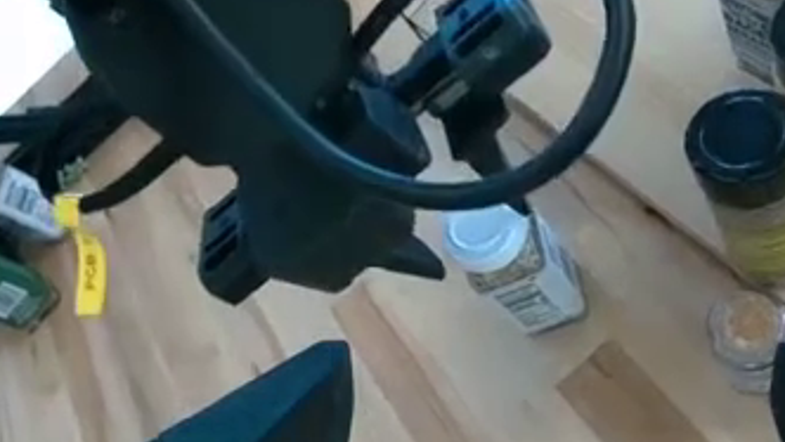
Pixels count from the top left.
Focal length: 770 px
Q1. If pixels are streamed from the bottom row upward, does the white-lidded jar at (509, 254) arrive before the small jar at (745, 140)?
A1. yes

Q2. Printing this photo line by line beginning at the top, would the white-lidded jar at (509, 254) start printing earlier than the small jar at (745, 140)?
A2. no

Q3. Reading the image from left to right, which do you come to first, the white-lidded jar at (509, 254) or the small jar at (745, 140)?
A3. the white-lidded jar

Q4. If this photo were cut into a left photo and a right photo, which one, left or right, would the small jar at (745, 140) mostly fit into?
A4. right

